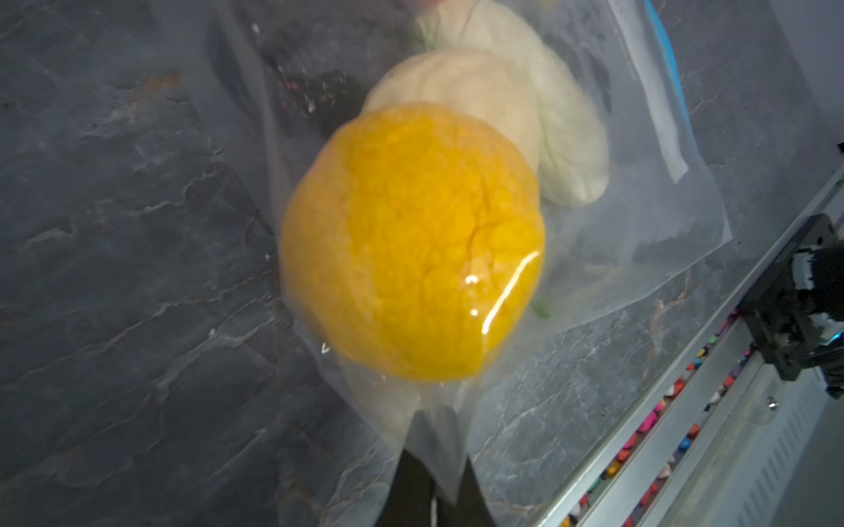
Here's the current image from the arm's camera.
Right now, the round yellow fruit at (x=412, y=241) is 6cm from the gripper tips.
